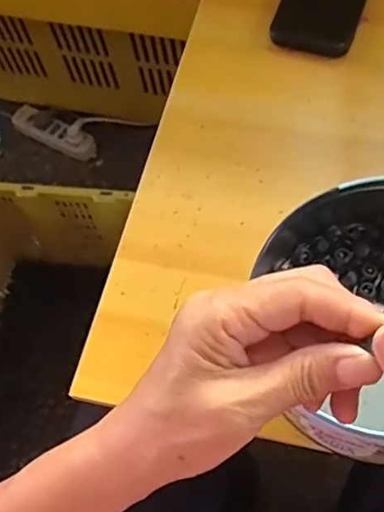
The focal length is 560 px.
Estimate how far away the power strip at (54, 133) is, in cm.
117.0
